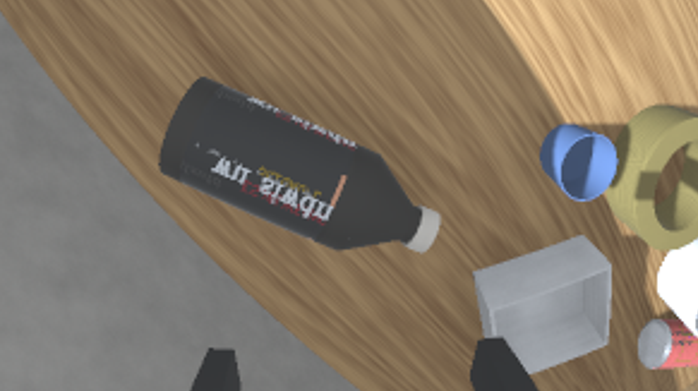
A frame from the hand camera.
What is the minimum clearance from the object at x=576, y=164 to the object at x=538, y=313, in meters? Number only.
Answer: 0.054
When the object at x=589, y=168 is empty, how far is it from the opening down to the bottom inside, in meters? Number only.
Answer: 0.032
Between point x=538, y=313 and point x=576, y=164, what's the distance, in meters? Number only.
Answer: 0.143
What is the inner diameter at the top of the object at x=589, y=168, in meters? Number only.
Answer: 0.047
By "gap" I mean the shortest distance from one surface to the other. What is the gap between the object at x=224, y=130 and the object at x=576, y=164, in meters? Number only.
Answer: 0.089
